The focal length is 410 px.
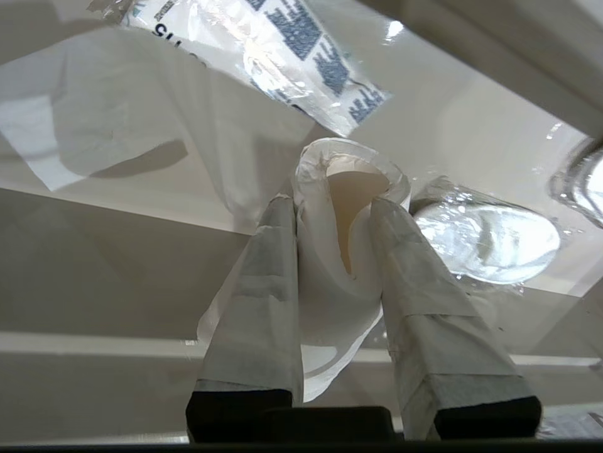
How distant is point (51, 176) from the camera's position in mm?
329

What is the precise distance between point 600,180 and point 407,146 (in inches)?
11.23

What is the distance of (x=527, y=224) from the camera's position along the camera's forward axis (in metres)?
0.52

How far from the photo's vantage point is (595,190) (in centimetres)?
52.9

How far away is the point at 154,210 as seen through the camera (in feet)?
1.23

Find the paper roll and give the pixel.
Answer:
(326, 296)

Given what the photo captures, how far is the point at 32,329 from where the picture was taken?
228 millimetres

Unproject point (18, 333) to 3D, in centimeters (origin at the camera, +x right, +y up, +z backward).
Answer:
(-15.9, -6.0, -22.2)

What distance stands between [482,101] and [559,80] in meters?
0.09

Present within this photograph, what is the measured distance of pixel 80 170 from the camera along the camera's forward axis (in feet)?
1.09

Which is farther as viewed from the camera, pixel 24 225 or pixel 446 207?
pixel 446 207

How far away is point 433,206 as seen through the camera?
459 mm

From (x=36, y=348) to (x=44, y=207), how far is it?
0.14 m

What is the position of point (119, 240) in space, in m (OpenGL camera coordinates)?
(-0.150, -0.012, -0.331)

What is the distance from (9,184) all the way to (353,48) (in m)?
0.30

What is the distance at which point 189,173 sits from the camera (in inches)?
14.37

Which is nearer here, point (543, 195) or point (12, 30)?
point (12, 30)

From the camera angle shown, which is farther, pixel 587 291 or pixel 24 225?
pixel 587 291
